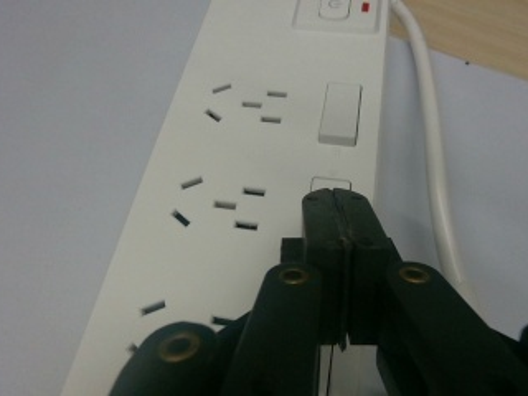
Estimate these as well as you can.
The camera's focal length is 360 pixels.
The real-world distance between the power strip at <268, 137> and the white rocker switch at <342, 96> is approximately 3cm.
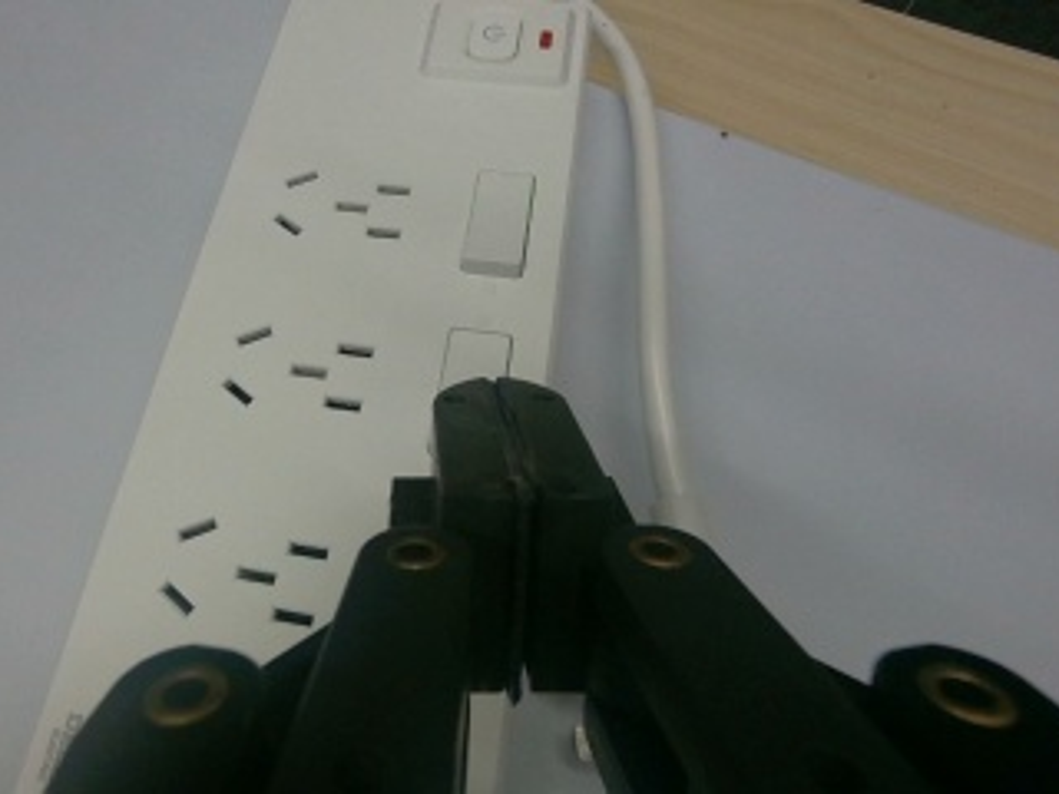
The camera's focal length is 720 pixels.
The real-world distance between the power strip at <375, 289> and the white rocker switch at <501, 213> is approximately 3cm.
